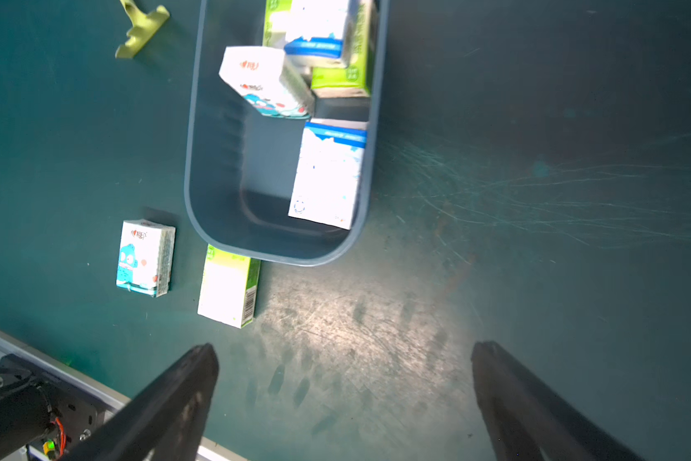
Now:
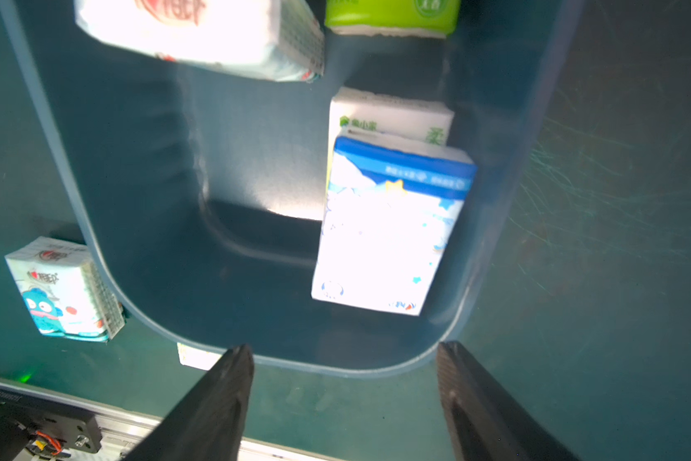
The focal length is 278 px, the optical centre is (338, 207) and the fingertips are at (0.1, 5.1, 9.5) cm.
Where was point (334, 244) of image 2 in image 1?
[301, 175]
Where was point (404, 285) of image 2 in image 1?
[337, 201]
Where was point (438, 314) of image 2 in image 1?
[356, 220]
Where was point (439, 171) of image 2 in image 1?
[348, 131]
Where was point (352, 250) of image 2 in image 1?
[309, 180]
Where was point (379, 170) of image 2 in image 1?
[322, 133]
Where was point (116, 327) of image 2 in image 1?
[162, 291]
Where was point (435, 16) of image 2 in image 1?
[354, 80]
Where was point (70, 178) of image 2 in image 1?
[190, 145]
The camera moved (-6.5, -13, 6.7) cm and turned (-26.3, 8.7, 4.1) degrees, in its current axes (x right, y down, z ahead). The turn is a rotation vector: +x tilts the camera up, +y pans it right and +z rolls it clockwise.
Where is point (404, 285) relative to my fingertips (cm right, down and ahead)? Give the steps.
In image 1: (337, 201)
Lens distortion: small
With the camera's turn undone = (337, 201) rotated by (26.3, -8.7, -4.1) degrees = (285, 63)
Disparity in y = 63 − 285 = -222 px
Pixels from centre = 63 − 207 = -144 px
Depth = (focal length × move down − pixels from centre × move ahead) ÷ disparity = (278 × (-13) − (-144) × 6.7) ÷ (-222) = (-3614 − (-964.8)) ÷ (-222) = -2649.2 ÷ (-222) = 11.9 cm
Right of the camera ≈ 2.8 cm
Down from the camera ≈ 3.1 cm
From the fingertips = (right, down, depth) − fingertips = (2.8, 3.1, 11.9) − (0.1, 5.1, 9.5) = (2.7, -2.0, 2.4) cm
Would closing now pinch that exact spot? no
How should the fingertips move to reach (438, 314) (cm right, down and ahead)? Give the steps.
In image 1: (356, 220)
Lens distortion: small
With the camera's turn undone = (356, 220) rotated by (26.3, -8.7, -4.1) degrees = (309, 85)
Disparity in y = 85 − 314 = -229 px
Pixels from centre = 85 − 207 = -122 px
Depth = (focal length × move down − pixels from centre × move ahead) ÷ disparity = (278 × (-13) − (-122) × 6.7) ÷ (-229) = (-3614 − (-817.4)) ÷ (-229) = -2796.6 ÷ (-229) = 12.2 cm
Right of the camera ≈ 4.4 cm
Down from the camera ≈ 4.4 cm
From the fingertips = (right, down, depth) − fingertips = (4.4, 4.4, 12.2) − (0.1, 5.1, 9.5) = (4.3, -0.7, 2.7) cm
Would closing now pinch that exact spot? no
